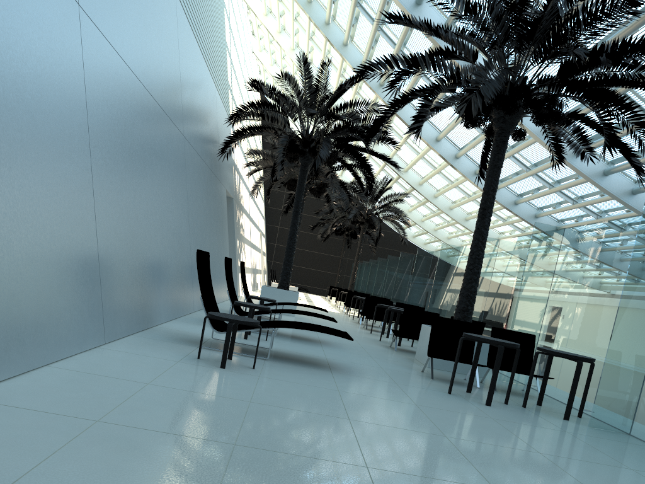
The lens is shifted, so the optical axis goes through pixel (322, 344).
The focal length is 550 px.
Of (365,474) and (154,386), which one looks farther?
(154,386)

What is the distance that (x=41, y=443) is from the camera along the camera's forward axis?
2.76 meters

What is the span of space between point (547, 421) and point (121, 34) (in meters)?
6.75

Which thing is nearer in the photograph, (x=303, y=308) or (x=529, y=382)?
(x=529, y=382)

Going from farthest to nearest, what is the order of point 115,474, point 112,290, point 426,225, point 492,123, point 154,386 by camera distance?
point 426,225, point 492,123, point 112,290, point 154,386, point 115,474

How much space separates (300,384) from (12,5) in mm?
3850

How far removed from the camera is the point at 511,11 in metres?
8.49

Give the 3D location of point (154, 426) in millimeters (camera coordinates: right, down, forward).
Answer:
(-1030, 505, 3356)

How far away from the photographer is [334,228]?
121 ft

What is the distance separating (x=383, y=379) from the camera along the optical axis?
22.9ft

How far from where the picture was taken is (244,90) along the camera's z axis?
24634 millimetres

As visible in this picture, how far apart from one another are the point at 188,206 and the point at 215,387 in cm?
667

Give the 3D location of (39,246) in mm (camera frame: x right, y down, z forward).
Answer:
(-2205, -759, 4277)

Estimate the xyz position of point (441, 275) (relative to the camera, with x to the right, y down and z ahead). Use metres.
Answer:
(3.15, -1.84, 14.59)

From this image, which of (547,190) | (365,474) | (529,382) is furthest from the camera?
(547,190)

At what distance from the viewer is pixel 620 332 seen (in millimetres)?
6215

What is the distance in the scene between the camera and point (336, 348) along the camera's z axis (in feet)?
30.3

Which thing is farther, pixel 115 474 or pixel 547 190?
pixel 547 190

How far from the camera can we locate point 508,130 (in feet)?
30.0

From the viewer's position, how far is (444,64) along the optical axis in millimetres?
8988

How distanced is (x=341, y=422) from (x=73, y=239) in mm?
2918

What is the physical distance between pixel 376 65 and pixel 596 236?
4389mm

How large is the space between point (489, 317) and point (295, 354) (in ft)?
18.2
